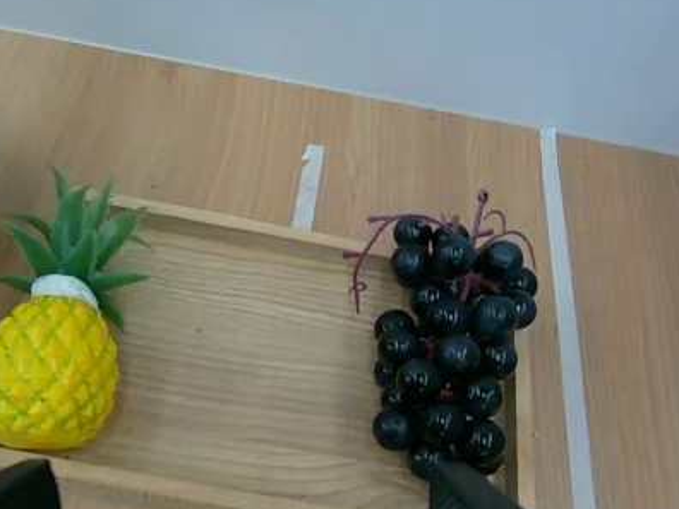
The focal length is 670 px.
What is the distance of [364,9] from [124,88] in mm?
169

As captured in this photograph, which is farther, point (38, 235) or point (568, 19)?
point (568, 19)

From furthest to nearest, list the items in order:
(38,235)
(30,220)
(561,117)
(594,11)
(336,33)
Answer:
1. (561,117)
2. (336,33)
3. (594,11)
4. (38,235)
5. (30,220)

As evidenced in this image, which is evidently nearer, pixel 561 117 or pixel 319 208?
pixel 319 208

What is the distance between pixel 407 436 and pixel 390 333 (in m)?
0.049

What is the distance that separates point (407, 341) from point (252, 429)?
0.087 metres

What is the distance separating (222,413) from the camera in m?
0.321

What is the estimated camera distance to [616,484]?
13.38 inches

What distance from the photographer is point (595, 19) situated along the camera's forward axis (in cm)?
42.4

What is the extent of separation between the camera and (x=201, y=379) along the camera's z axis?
331mm

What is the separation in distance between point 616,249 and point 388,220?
18.2cm

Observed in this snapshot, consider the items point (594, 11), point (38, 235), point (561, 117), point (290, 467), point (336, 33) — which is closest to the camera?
point (290, 467)

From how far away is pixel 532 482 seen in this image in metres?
0.307

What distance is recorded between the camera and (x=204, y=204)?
1.339ft

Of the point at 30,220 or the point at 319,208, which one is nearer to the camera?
the point at 30,220

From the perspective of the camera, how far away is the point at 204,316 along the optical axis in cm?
35.2

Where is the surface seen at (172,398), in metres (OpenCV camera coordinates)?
(-0.083, 0.071, 0.322)

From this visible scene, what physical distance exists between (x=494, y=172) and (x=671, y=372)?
0.170m

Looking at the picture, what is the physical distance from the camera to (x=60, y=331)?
27.2cm

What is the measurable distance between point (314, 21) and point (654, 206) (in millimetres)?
262

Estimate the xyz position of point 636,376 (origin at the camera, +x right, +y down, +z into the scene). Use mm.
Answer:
(171, 71, 382)

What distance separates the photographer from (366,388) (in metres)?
0.342

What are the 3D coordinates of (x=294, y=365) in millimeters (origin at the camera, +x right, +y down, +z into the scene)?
(-24, 58, 343)
